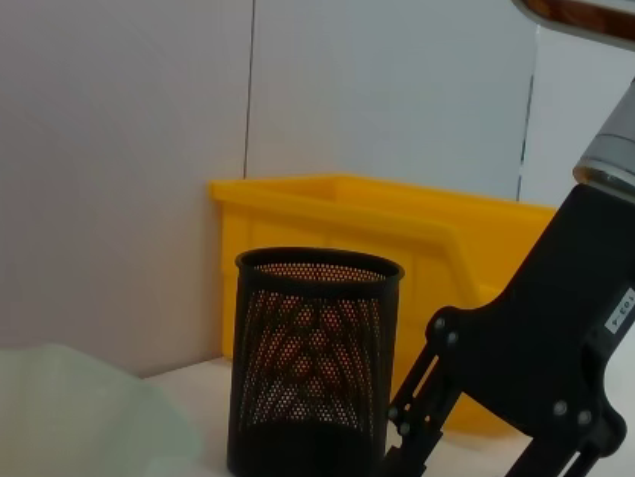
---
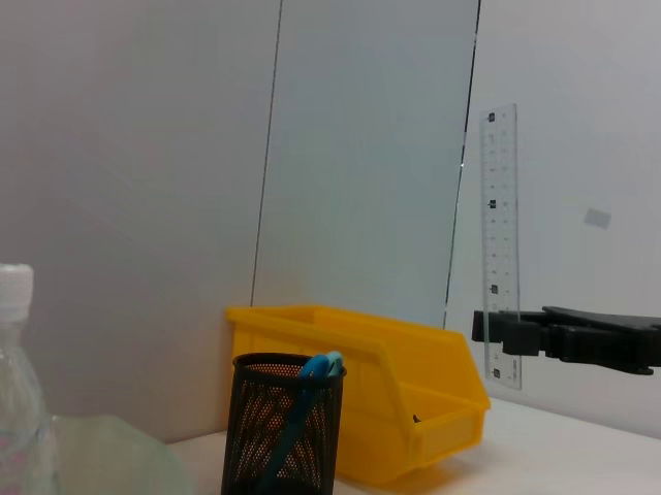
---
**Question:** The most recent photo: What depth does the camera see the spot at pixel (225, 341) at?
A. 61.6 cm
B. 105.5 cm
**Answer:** A

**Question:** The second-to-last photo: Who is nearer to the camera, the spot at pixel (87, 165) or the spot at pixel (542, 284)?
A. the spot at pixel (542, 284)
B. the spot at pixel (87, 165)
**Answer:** A

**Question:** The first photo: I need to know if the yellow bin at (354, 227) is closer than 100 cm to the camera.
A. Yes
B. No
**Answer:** A

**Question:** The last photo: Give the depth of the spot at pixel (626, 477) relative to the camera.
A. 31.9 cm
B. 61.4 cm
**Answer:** B

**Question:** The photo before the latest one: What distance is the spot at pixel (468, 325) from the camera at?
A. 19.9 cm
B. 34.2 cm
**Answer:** B

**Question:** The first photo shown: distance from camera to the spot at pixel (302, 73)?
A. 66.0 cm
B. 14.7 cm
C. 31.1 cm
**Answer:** A

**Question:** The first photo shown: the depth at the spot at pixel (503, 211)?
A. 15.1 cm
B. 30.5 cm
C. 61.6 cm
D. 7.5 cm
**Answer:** C

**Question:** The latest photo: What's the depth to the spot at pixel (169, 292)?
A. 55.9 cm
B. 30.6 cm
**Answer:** A

